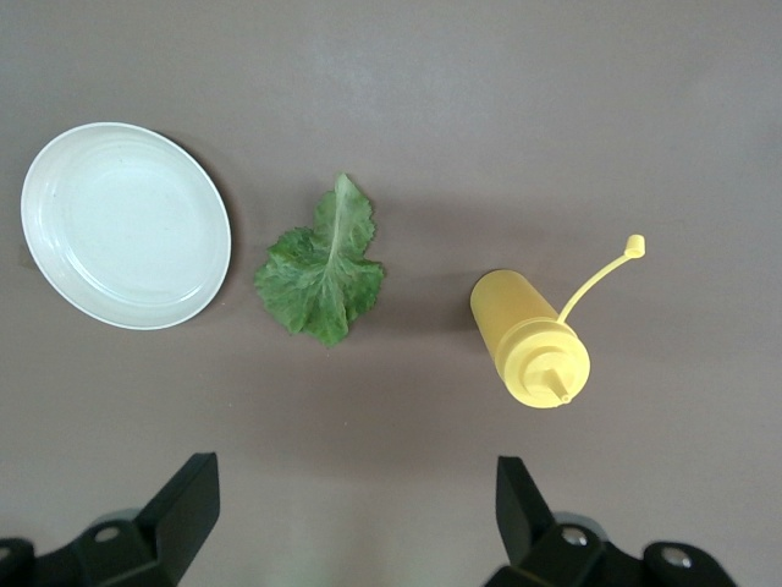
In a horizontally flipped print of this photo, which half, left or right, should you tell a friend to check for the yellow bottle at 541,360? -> left
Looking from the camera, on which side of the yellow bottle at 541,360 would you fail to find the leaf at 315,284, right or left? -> right
